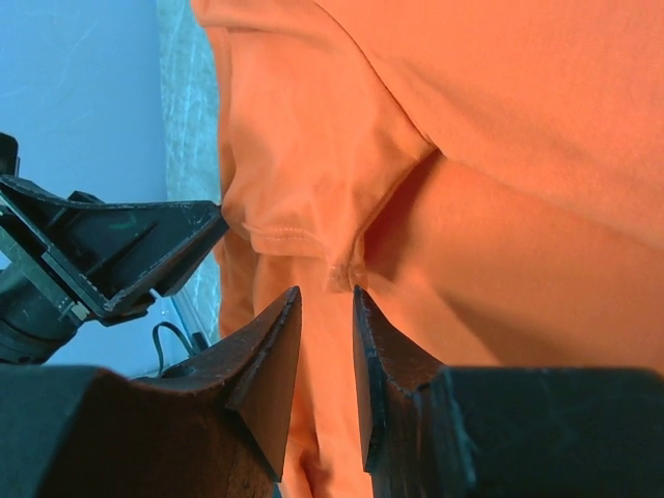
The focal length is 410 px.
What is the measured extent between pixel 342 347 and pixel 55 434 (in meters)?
0.196

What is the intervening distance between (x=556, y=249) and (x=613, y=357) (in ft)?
0.102

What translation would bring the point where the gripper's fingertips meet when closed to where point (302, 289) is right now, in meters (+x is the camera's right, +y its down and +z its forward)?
(-0.018, 0.008, 0.100)

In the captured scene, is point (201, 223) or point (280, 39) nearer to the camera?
point (280, 39)

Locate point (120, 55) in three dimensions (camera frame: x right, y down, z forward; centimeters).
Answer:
(-25.4, -22.1, 46.6)

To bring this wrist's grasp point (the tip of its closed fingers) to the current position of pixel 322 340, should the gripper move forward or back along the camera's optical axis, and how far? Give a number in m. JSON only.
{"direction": "forward", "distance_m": 0.090}

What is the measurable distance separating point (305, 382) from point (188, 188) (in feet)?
0.894

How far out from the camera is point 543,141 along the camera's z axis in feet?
0.335

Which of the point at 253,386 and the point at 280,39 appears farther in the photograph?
the point at 280,39

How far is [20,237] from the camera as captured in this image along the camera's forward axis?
236 millimetres

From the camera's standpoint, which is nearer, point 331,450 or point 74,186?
point 331,450

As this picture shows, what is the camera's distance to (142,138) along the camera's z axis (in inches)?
20.81

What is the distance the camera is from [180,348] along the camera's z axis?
53.9 centimetres

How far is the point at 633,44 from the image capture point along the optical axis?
0.281 feet

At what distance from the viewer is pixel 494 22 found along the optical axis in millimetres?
111

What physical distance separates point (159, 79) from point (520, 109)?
0.507 metres

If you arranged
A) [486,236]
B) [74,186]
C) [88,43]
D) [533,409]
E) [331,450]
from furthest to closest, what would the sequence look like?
[74,186], [88,43], [331,450], [486,236], [533,409]

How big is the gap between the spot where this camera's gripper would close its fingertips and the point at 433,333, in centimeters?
4.6

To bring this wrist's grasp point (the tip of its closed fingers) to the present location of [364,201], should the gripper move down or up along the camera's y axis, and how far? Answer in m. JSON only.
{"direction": "up", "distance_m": 0.035}

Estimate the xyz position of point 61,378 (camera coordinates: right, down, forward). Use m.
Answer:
(-0.023, 0.011, 0.034)

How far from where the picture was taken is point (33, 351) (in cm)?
25.0

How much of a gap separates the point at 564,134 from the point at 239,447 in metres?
0.099

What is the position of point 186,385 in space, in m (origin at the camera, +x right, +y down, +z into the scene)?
(-0.023, 0.021, 0.060)

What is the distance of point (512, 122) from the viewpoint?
0.353 feet

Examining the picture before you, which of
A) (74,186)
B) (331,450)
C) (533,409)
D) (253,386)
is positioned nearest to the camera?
(533,409)

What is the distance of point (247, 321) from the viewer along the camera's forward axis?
33.8 cm

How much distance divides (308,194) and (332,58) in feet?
0.192
